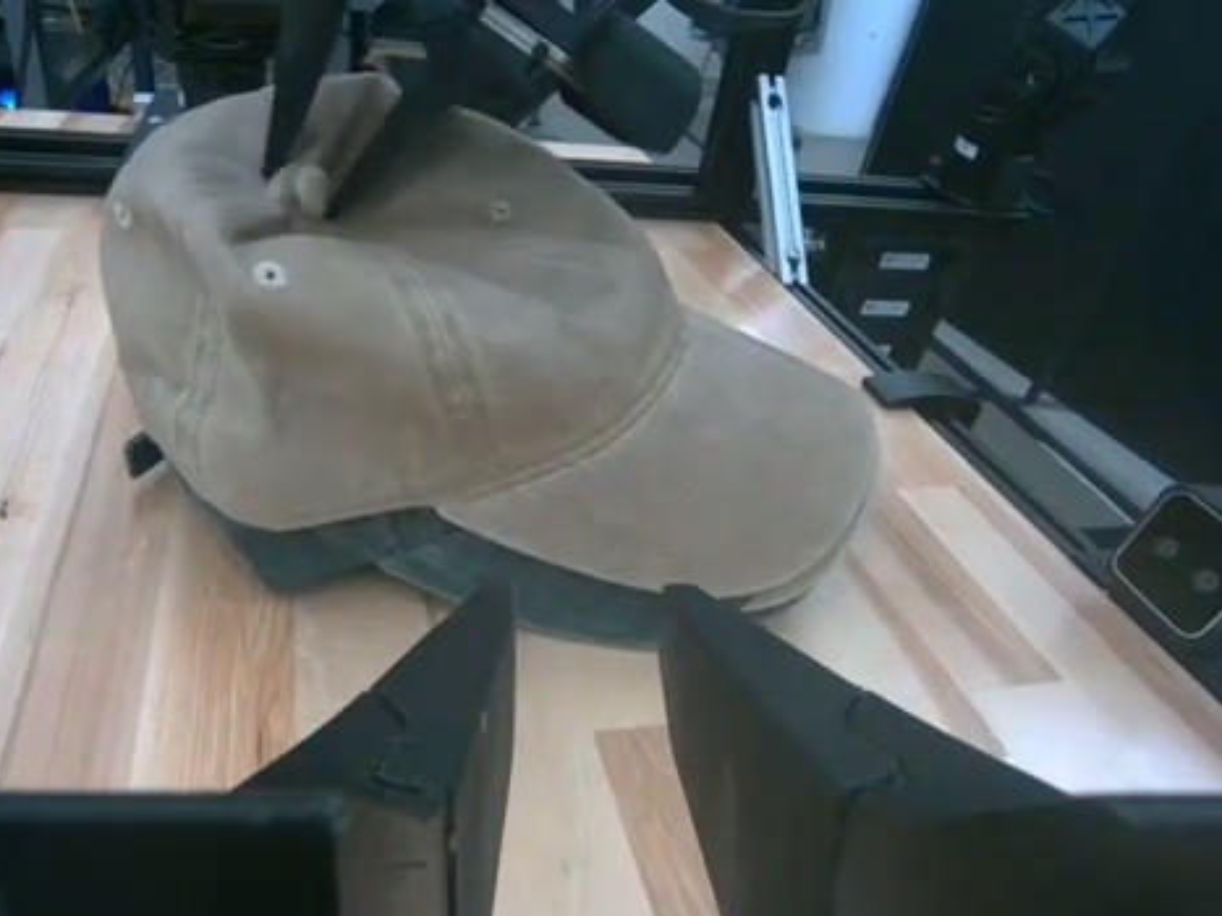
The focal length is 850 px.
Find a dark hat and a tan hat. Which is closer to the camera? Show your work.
Dark hat: pixel (537, 600), depth ≈ 28.3 cm
Tan hat: pixel (456, 341), depth ≈ 23.3 cm
Compare the depths: 23.3 < 28.3
Closer: tan hat
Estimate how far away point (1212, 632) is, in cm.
30.1
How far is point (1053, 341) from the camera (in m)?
2.267
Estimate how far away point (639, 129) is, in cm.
26.4
